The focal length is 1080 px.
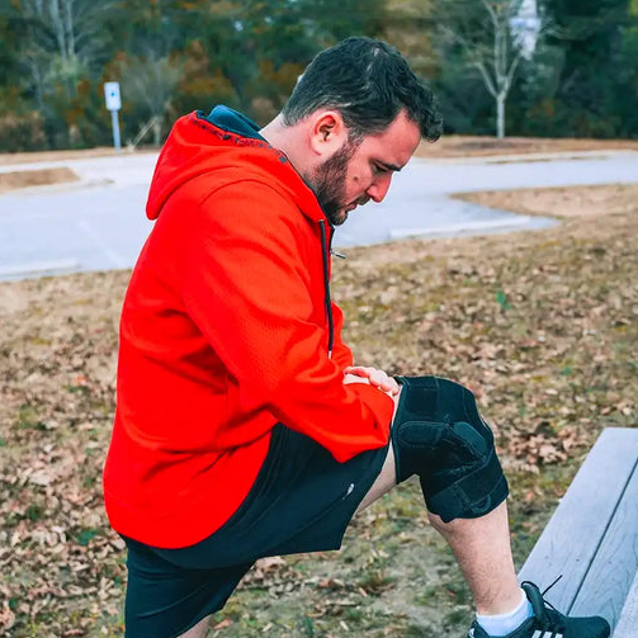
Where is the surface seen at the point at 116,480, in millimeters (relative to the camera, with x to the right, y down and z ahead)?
(-469, 372, 2474)

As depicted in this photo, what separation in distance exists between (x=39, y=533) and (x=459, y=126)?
31.6 m

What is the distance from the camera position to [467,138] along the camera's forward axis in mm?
33626

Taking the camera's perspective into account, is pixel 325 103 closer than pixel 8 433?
Yes

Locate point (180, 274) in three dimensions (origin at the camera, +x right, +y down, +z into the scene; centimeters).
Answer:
(-28, -9, 218)

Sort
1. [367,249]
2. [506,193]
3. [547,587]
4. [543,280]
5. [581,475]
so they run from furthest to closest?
1. [506,193]
2. [367,249]
3. [543,280]
4. [581,475]
5. [547,587]

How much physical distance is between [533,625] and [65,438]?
432cm

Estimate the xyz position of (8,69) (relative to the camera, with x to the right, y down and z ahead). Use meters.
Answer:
(-11.81, -9.48, 41.33)

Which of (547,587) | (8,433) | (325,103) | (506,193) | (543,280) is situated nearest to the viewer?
(325,103)

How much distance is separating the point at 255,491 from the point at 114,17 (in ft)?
145

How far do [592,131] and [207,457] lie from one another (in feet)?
106

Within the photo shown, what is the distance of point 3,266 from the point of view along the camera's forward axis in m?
11.8

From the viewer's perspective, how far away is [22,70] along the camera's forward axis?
41.5 metres

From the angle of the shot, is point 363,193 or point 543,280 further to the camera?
point 543,280

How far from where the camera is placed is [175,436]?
7.71 ft

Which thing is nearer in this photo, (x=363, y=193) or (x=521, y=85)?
(x=363, y=193)

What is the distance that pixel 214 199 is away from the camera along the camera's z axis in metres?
2.12

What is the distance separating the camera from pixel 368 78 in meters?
2.30

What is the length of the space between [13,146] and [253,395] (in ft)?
124

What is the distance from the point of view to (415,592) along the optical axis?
4.44m

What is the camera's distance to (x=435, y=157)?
1069 inches

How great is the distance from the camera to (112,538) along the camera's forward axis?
17.0ft

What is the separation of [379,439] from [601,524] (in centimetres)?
139
